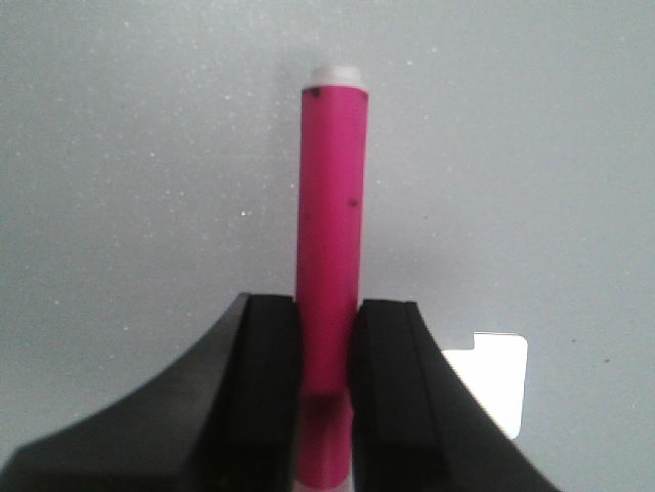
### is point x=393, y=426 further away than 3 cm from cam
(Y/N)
Y

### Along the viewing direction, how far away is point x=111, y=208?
12.1 cm

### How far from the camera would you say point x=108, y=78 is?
11.9 cm

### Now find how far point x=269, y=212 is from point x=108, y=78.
4.9 cm

